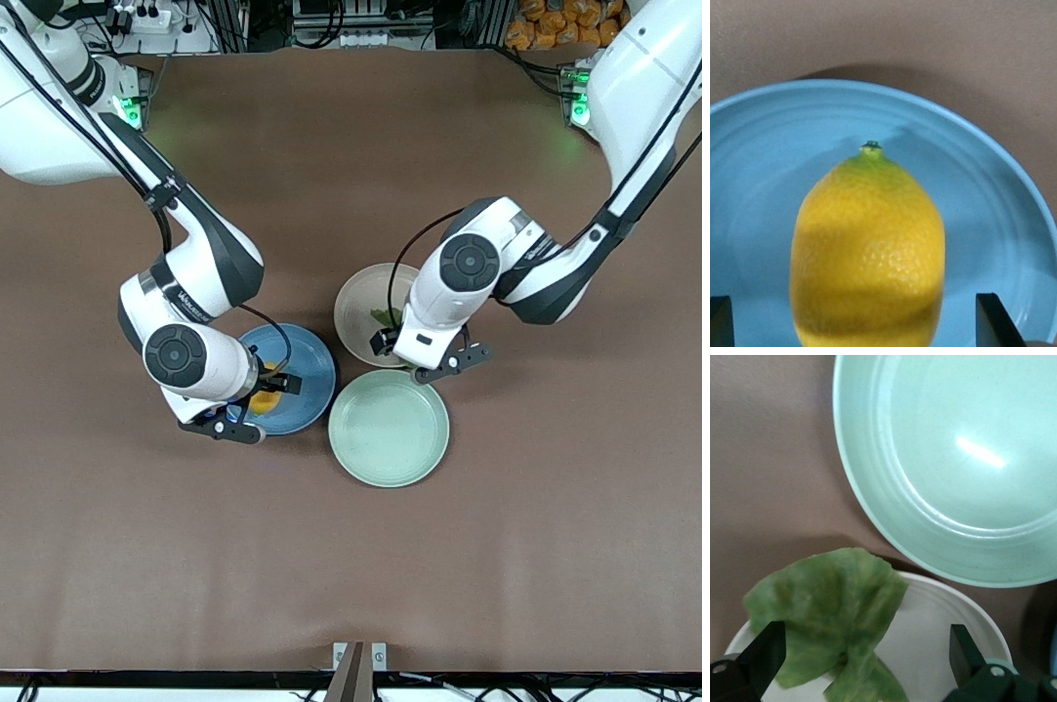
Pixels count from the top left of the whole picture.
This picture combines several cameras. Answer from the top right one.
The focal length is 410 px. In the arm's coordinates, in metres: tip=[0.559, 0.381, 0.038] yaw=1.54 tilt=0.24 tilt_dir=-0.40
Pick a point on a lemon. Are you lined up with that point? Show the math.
Lemon: pixel (866, 261)
Where the gripper would land: (855, 300)
Offset right in the image: about 0.007 m
Offset up in the image: about 0.028 m
Image right, in the arm's axes = (cos(yaw), sin(yaw)) = (cos(1.54), sin(1.54)) = (0.031, 1.000)
Image up, in the arm's axes = (-sin(yaw), cos(yaw)) = (-1.000, 0.031)
Move = offset right * image right + offset up * image up = 0.007 * (0.031, 1.000) + 0.028 * (-1.000, 0.031) = (-0.028, 0.008) m
Target = tip + move = (0.559, 0.381) + (-0.028, 0.008) = (0.531, 0.389) m
Distance to move = sqrt((-0.028)^2 + 0.008^2) = 0.029 m
Lined up (within 0.02 m)? 0.029 >= 0.02, so no
